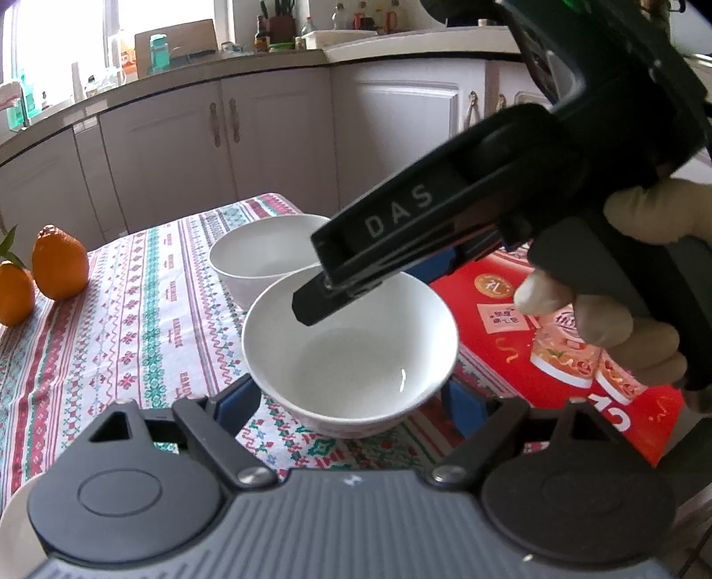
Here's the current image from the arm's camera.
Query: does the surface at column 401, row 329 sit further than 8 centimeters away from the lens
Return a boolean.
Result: True
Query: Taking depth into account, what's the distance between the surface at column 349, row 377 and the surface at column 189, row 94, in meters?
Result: 0.966
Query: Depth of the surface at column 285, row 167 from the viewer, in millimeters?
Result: 1034
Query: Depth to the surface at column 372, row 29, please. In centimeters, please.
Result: 101.4
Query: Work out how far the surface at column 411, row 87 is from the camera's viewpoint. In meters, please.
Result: 0.676
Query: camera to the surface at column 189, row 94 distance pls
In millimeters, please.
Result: 736
